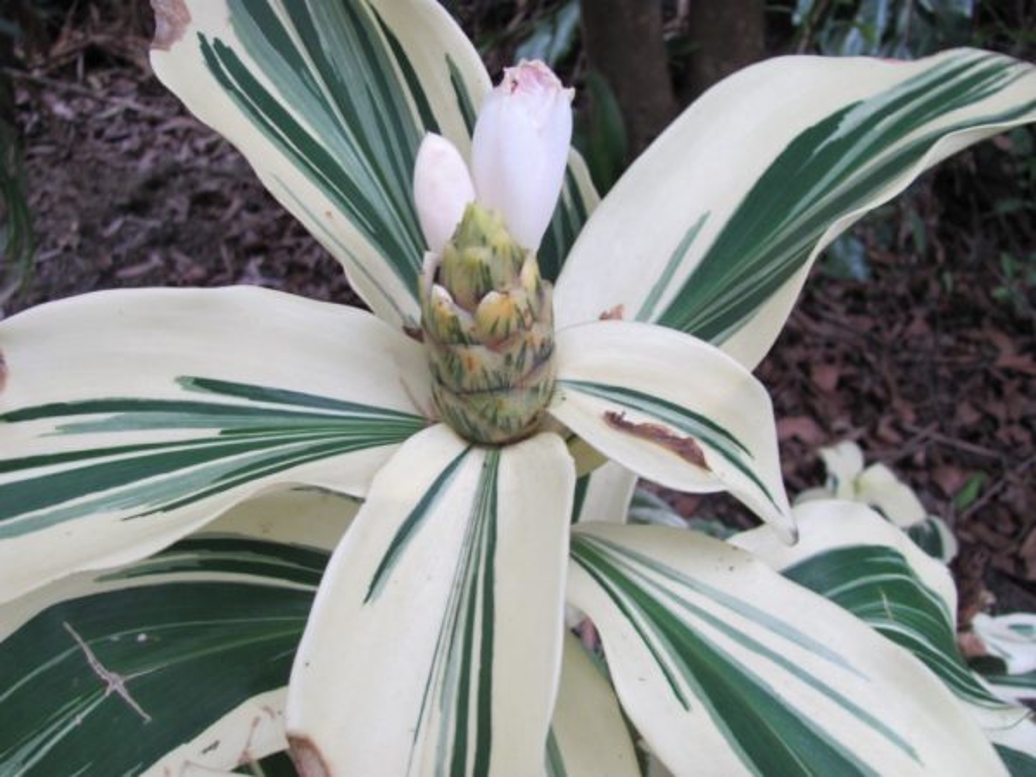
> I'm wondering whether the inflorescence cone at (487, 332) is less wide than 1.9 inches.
Yep
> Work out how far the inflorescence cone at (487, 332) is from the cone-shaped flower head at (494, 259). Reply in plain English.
Measured in 3D, the distance from the inflorescence cone at (487, 332) to the cone-shaped flower head at (494, 259) is 0.7 inches.
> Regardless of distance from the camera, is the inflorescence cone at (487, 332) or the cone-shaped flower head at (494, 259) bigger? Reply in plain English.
When the inflorescence cone at (487, 332) is compared to the cone-shaped flower head at (494, 259), the one with the greater longest dimension is the cone-shaped flower head.
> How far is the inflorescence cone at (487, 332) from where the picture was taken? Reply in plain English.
In camera coordinates, the inflorescence cone at (487, 332) has a depth of 15.1 inches.
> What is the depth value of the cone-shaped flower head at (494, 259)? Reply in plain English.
The distance between the lens and the cone-shaped flower head at (494, 259) is 15.0 inches.
